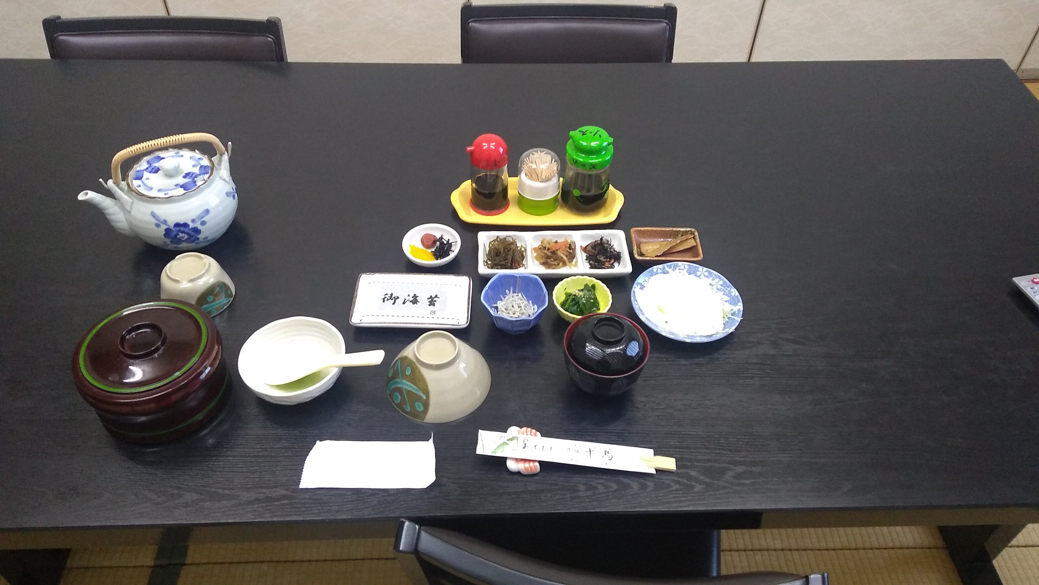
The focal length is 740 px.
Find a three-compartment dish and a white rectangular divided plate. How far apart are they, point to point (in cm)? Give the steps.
Three-compartment dish: at (581, 249), depth ≈ 100.9 cm
White rectangular divided plate: at (557, 235), depth ≈ 102.3 cm
Difference in the image plane ≈ 3.7 cm
Depth difference = 102.3 - 100.9 = 1.4 cm
Distance = √(difference in the image plane² + depth difference²) = √(3.7² + 1.4²) = 4.0 cm
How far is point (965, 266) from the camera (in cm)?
100.3
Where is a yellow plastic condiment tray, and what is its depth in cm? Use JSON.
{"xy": [534, 221], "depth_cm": 105.9}
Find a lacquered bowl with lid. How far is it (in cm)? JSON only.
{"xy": [153, 371], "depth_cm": 77.0}
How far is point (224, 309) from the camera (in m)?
0.926
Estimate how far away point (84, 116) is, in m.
1.206
